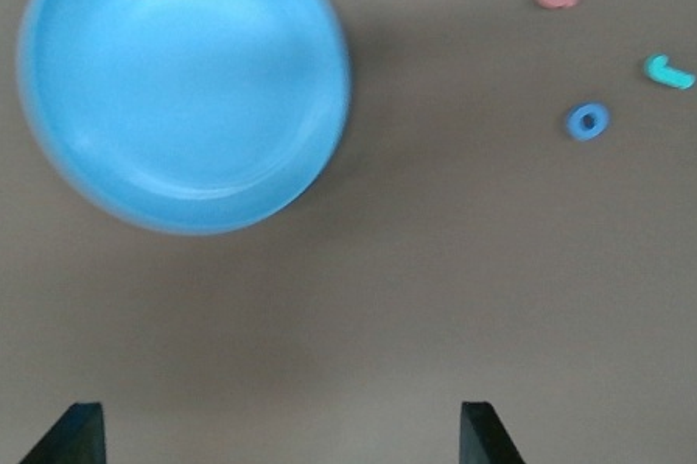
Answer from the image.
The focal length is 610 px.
Distance from the jaw tips to the blue plate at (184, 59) along the approach axis? Answer in centimeters. Leave out the unit.

23.0

To line the hand up with the blue plate, how far left or right, and how far up or down? Answer in centimeters.

left by 7.8 / up by 12.3

